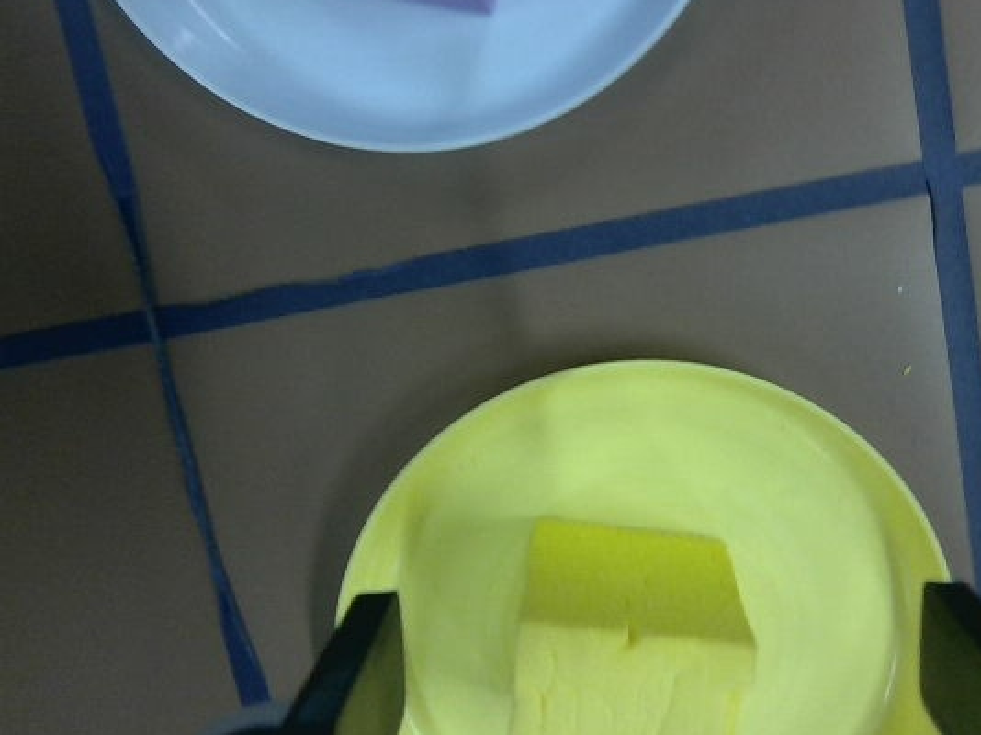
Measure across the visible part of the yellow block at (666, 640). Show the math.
Real size ≈ 6.3 cm
Edge pixels: (520, 629), (754, 648)
Size in pixels = √((754 − 520)² + (648 − 629)²) = 235 px
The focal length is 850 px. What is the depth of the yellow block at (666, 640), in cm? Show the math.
Distance from the camera = focal length × real size ÷ size in pixels = 850 × 6.3 ÷ 235 = 22.8 cm
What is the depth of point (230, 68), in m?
0.245
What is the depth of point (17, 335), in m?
0.269
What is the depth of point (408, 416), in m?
0.277
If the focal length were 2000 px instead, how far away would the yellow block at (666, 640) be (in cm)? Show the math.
Distance from the camera = focal length × real size ÷ size in pixels = 2000 × 6.3 ÷ 235 = 53.6 cm
